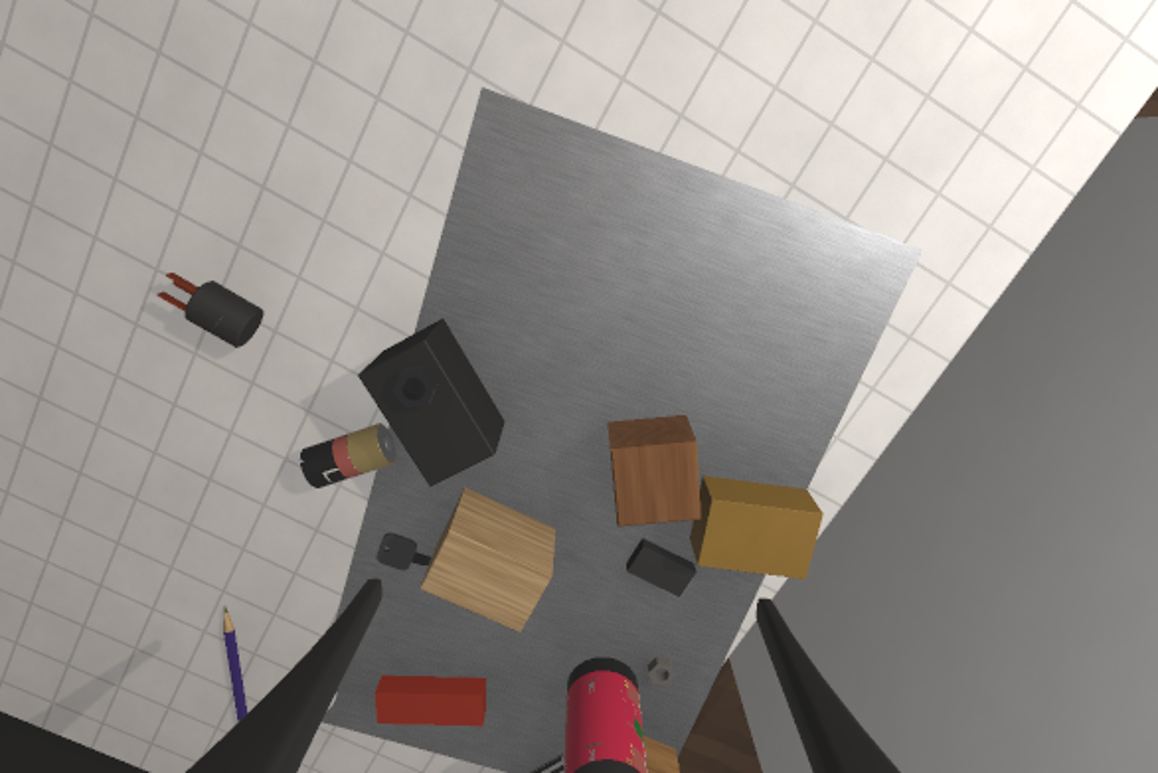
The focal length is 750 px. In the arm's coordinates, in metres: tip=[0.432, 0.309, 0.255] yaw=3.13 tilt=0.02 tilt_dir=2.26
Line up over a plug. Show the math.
Plug: at (218, 311)
Spot straight below the gripper: (578, 316)
Offset right in the image ≈ -0.197 m
Offset up in the image ≈ -0.001 m
Image right, in the arm's axes = (cos(yaw), sin(yaw)) = (cos(3.13), sin(3.13)) = (-1.000, 0.012)
Image up, in the arm's axes = (-sin(yaw), cos(yaw)) = (-0.012, -1.000)
Move = offset right × image right + offset up × image up = -0.197 × (-1.000, 0.012) + (-0.001) × (-0.012, -1.000) = (0.197, -0.001) m
Target = tip + move = (0.432, 0.309) + (0.197, -0.001) = (0.629, 0.308) m
Length of the move = √(0.197² + (-0.001)²) = 0.197 m
Lined up before the move (within 0.02 m)? 0.197 ≥ 0.02, so no
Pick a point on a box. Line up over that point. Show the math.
Box: at (451, 410)
Spot straight below the gripper: (578, 316)
Offset right in the image ≈ -0.065 m
Offset up in the image ≈ -0.043 m
Image right, in the arm's axes = (cos(yaw), sin(yaw)) = (cos(3.13), sin(3.13)) = (-1.000, 0.012)
Image up, in the arm's axes = (-sin(yaw), cos(yaw)) = (-0.012, -1.000)
Move = offset right × image right + offset up × image up = -0.065 × (-1.000, 0.012) + (-0.043) × (-0.012, -1.000) = (0.066, 0.042) m
Target = tip + move = (0.432, 0.309) + (0.066, 0.042) = (0.498, 0.351) m
Length of the move = √(0.066² + 0.042²) = 0.078 m
Lined up before the move (within 0.02 m)? 0.078 ≥ 0.02, so no
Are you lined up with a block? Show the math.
Block: at (655, 471)
Spot straight below the gripper: (578, 316)
Offset right in the image ≈ 0.047 m
Offset up in the image ≈ -0.076 m
Image right, in the arm's axes = (cos(yaw), sin(yaw)) = (cos(3.13), sin(3.13)) = (-1.000, 0.012)
Image up, in the arm's axes = (-sin(yaw), cos(yaw)) = (-0.012, -1.000)
Move = offset right × image right + offset up × image up = 0.047 × (-1.000, 0.012) + (-0.076) × (-0.012, -1.000) = (-0.046, 0.077) m
Target = tip + move = (0.432, 0.309) + (-0.046, 0.077) = (0.386, 0.386) m
Length of the move = √((-0.046)² + 0.077²) = 0.090 m
Lined up (within 0.02 m)? 0.090 ≥ 0.02, so no
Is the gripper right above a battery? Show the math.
Battery: at (348, 455)
Spot straight below the gripper: (578, 316)
Offset right in the image ≈ -0.131 m
Offset up in the image ≈ -0.084 m
Image right, in the arm's axes = (cos(yaw), sin(yaw)) = (cos(3.13), sin(3.13)) = (-1.000, 0.012)
Image up, in the arm's axes = (-sin(yaw), cos(yaw)) = (-0.012, -1.000)
Move = offset right × image right + offset up × image up = -0.131 × (-1.000, 0.012) + (-0.084) × (-0.012, -1.000) = (0.132, 0.082) m
Target = tip + move = (0.432, 0.309) + (0.132, 0.082) = (0.564, 0.391) m
Length of the move = √(0.132² + 0.082²) = 0.155 m
Lined up (within 0.02 m)? 0.155 ≥ 0.02, so no
